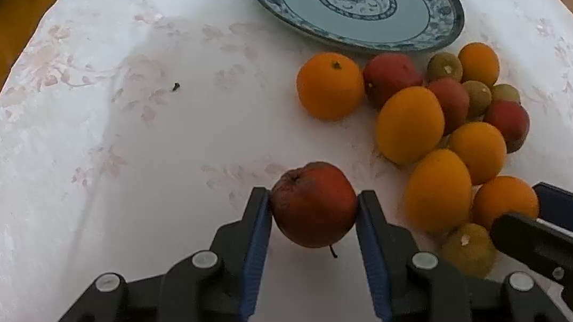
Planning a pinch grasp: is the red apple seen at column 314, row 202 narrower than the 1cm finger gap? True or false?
false

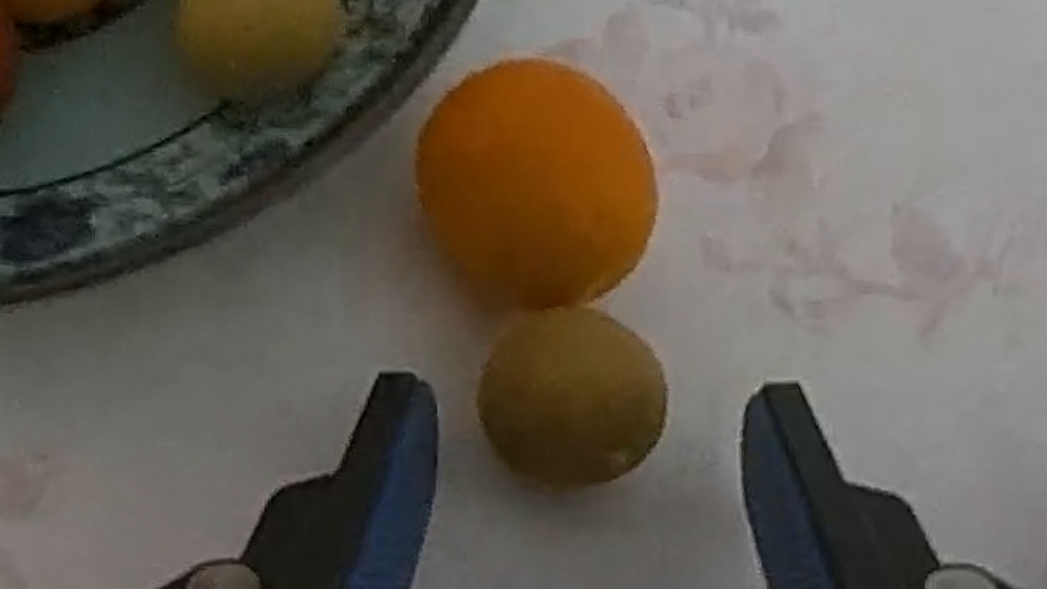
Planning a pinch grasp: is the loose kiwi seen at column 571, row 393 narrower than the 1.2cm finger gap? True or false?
false

